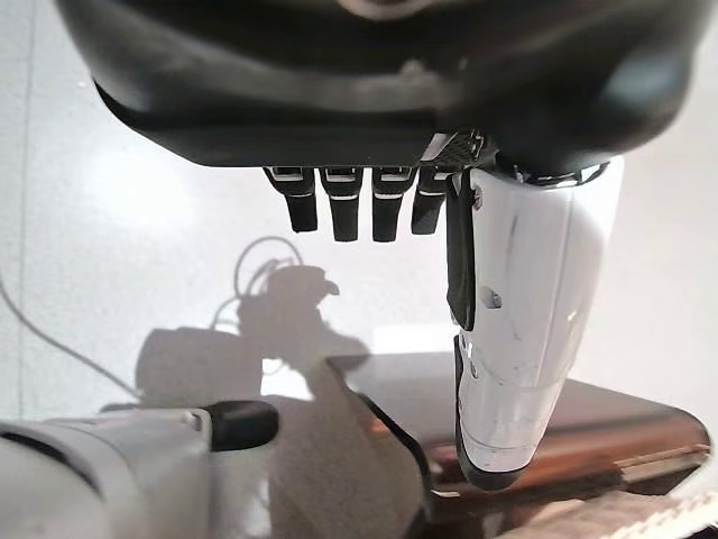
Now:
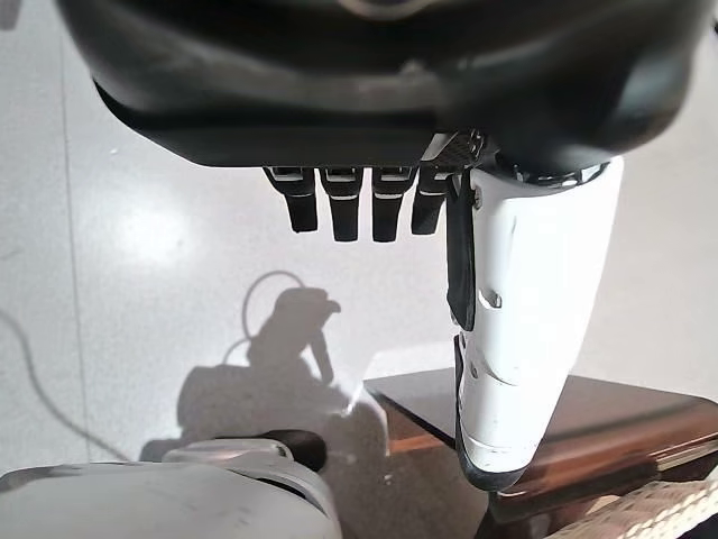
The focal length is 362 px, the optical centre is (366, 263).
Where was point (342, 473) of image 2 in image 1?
[293, 449]
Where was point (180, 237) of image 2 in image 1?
[143, 184]
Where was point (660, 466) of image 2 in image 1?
[624, 476]
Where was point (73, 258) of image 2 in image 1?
[23, 194]
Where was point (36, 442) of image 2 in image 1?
out of view
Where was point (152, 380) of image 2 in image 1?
[97, 333]
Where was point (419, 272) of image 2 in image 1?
[399, 250]
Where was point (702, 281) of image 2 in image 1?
[691, 291]
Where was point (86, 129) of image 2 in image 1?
[52, 55]
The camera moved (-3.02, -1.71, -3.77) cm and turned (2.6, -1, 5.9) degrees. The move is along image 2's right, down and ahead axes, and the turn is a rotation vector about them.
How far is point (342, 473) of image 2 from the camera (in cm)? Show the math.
Match in image 1: (293, 449)
Lens distortion: small
With the camera's turn undone = (293, 449) rotated by (-2.6, 1, -5.9) degrees = (319, 476)
Disparity in x = 319 − 342 = -23 px
Pixels from centre = 319 − 366 = -47 px
Depth = (focal length × move right − pixels from centre × move ahead) / disparity = (362 × (-3.02) − (-47) × (-3.77)) / (-23) = (-1093.24 − 177.19) / (-23) = -1270.43 / (-23) = 55.2 cm
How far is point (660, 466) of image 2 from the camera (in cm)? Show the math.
Match in image 1: (624, 476)
Lens distortion: small
With the camera's turn undone = (624, 476) rotated by (-2.6, 1, -5.9) degrees = (663, 472)
Disparity in y = 472 − 466 = 6 px, too small to triangulate
Depth by eye ≈ 30.6 cm
